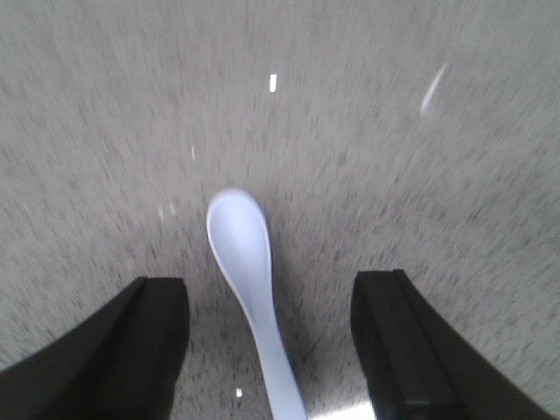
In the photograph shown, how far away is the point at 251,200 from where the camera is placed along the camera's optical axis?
27.1 centimetres

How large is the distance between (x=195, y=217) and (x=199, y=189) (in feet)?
0.07

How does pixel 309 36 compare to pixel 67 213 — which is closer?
pixel 67 213

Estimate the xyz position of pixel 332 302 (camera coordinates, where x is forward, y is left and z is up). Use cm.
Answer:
(26.6, -3.8, -6.7)

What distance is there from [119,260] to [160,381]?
20.7 centimetres

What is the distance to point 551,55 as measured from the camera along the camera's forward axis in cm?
33.4

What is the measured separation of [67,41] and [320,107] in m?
0.20

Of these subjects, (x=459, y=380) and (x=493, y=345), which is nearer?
(x=459, y=380)

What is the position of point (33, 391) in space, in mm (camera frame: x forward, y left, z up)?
(65, 35, -30)

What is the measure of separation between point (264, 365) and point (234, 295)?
46mm

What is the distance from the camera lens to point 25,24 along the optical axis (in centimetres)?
34.6

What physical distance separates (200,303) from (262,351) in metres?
0.05

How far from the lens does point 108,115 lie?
313 mm

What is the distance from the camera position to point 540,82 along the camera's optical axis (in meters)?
0.32

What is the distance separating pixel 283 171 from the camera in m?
0.30

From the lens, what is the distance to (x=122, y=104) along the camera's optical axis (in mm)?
317

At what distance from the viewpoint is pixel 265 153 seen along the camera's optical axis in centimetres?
30.2

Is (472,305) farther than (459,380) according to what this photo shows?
Yes

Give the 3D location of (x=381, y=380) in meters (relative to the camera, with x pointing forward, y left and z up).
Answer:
(0.083, -0.021, -0.036)

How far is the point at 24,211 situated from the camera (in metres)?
0.29

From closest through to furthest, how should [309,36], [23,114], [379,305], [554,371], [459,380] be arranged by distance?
[459,380] < [379,305] < [554,371] < [23,114] < [309,36]

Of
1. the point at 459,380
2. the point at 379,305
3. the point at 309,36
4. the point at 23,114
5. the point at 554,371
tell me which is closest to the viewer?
the point at 459,380

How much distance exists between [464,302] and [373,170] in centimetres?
10.0
